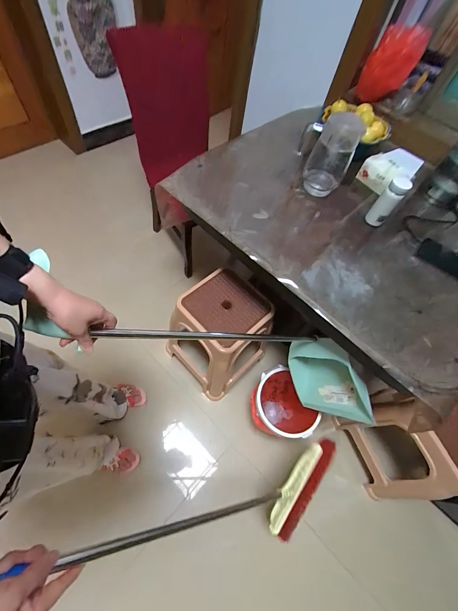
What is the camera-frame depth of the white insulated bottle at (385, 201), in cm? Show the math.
Edge pixels: (407, 177), (369, 225)
Physical size parallel to the image plane ~ 17.7 cm
Apparent size = sqrt((407 - 369)**2 + (225 - 177)**2) = 61 px
Focal length ~ 270 px
Depth = focal length * physical size / apparent size = 270 * 17.7 / 61 = 78.3 cm
